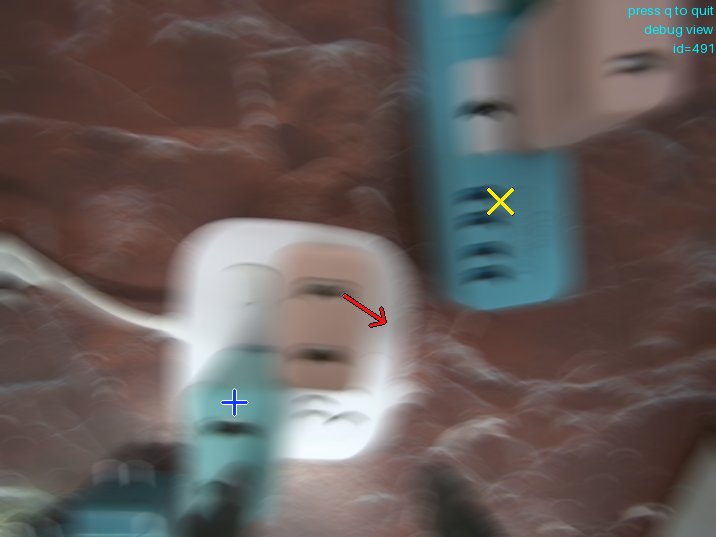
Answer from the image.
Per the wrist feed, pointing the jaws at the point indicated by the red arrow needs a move up.
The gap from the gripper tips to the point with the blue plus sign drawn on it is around 3.5 centimeters.
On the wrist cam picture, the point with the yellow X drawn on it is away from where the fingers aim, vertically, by 5.8 centimeters up.
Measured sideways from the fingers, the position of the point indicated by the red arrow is 2.4 centimeters to the right.
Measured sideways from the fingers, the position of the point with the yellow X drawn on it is 7.1 centimeters to the right.
